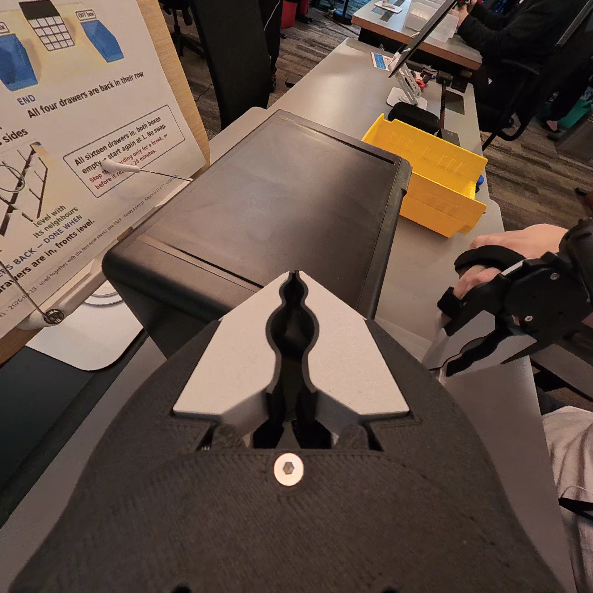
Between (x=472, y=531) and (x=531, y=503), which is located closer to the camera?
(x=472, y=531)

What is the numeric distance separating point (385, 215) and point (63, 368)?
38.9cm

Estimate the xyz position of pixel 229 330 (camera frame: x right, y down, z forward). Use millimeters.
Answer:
(-25, 12, 92)

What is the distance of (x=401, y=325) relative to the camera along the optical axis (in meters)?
0.421

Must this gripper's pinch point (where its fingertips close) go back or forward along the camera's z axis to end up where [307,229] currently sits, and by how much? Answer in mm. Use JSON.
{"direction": "forward", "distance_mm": 31}

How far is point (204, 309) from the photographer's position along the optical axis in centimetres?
13.9

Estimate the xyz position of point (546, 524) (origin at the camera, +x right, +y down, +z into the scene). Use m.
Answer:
(0.305, 0.279, 0.304)

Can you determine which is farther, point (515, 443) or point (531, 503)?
point (515, 443)

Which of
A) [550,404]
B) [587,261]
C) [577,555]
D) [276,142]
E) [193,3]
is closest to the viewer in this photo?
[587,261]

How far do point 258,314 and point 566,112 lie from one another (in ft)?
17.593

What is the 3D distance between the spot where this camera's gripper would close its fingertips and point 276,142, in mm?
160

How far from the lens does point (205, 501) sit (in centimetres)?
4.6

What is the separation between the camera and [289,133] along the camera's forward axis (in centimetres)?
25.2

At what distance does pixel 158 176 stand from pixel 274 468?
0.981 ft

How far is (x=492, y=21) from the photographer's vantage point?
141.4cm

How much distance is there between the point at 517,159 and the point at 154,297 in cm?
389.9

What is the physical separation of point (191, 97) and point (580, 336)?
2.211 meters

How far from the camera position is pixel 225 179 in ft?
0.642

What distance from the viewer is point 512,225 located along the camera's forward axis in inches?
78.80

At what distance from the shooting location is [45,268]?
187 mm

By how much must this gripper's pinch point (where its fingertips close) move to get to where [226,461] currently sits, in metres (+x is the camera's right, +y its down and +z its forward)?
(-0.014, 0.048, -0.101)

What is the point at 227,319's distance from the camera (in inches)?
3.79

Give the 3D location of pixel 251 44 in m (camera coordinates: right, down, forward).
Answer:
(-0.156, -0.873, 0.863)

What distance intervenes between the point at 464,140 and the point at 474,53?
3.169 feet

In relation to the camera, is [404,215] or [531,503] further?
[404,215]

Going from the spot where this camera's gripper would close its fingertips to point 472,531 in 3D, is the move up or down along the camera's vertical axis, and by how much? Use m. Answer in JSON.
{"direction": "down", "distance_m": 0.054}

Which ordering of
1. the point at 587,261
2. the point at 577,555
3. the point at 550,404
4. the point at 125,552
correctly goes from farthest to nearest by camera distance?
the point at 550,404
the point at 577,555
the point at 587,261
the point at 125,552
